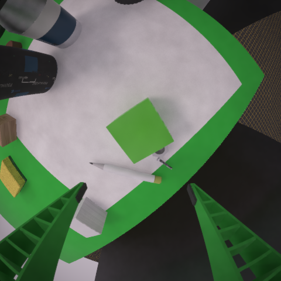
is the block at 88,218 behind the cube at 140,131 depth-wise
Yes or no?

yes

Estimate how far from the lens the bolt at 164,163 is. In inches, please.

approx. 6.0 in

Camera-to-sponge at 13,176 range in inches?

approx. 6.6 in

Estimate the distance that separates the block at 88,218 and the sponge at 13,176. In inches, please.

approx. 7.8 in

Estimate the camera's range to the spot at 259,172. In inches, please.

approx. 9.6 in

